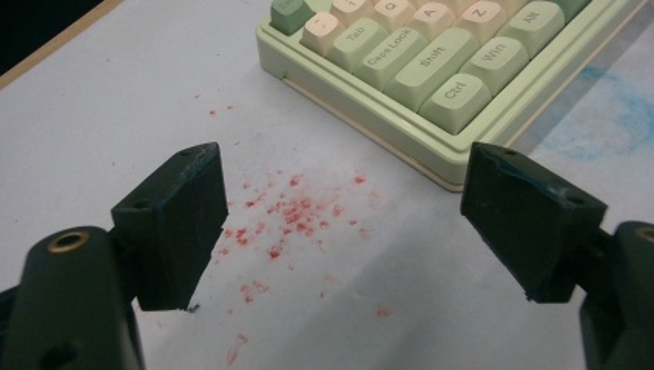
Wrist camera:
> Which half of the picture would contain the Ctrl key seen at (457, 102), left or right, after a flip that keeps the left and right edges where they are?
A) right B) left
A)
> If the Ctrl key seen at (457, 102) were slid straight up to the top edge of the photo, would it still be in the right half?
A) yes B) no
A)
